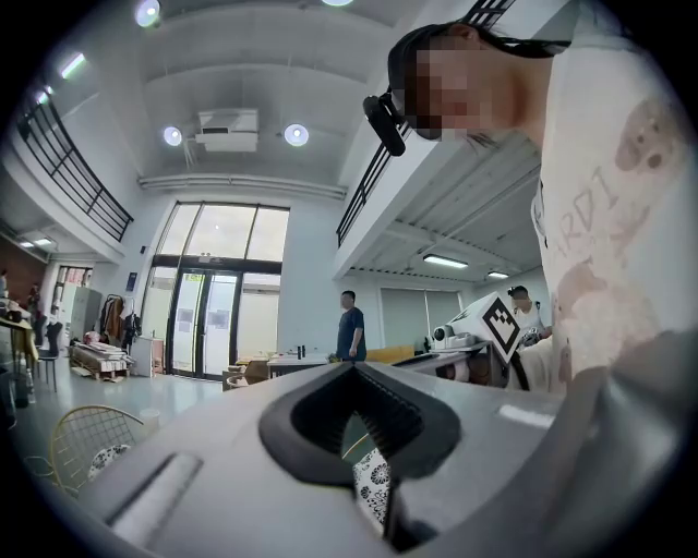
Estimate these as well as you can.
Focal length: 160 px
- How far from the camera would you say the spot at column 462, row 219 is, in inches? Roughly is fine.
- approximately 79 inches
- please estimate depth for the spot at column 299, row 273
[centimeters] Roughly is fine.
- approximately 350 centimeters
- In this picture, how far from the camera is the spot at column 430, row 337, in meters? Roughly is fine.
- approximately 3.94 meters
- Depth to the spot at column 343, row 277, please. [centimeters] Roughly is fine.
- approximately 378 centimeters
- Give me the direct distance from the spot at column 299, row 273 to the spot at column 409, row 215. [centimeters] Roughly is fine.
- approximately 251 centimeters
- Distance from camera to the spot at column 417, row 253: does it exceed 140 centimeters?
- yes
